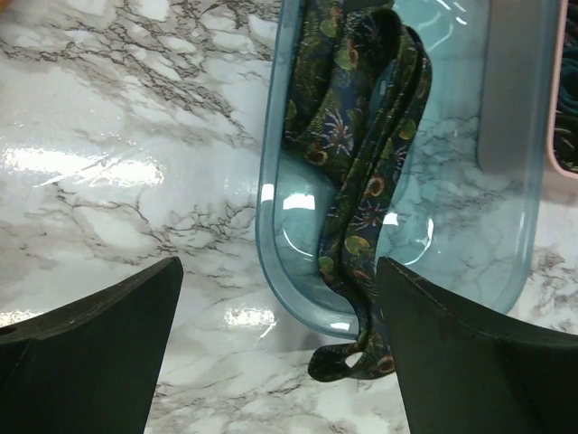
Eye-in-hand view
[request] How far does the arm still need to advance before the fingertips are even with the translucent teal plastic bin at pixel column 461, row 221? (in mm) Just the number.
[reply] 162
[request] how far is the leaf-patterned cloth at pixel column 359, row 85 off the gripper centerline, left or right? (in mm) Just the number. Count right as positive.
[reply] 60
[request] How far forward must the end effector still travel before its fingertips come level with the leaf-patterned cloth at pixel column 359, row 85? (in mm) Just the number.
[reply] 178
